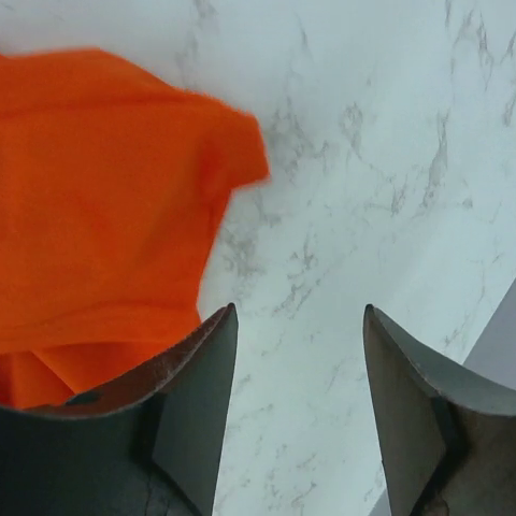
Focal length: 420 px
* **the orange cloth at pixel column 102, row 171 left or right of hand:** left
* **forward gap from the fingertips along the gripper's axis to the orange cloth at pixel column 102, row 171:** 2in
